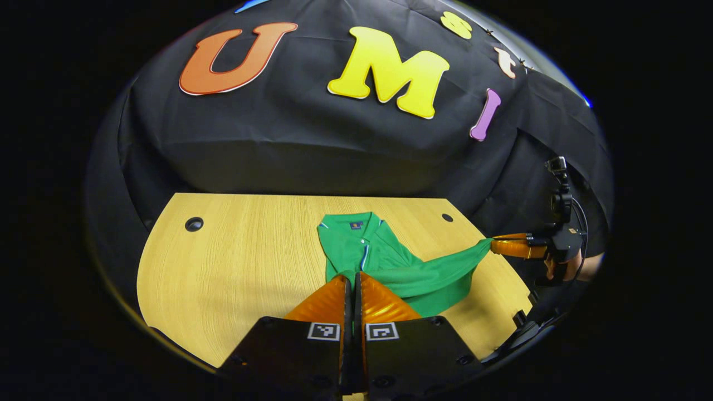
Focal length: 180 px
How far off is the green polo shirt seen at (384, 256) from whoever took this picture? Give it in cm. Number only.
38.7
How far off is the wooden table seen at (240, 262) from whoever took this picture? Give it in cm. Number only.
28.5
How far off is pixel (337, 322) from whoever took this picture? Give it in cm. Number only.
7.4
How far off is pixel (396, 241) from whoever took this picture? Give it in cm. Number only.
42.9
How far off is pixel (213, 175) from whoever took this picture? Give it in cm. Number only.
37.3
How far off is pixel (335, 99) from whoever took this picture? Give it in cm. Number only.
36.9
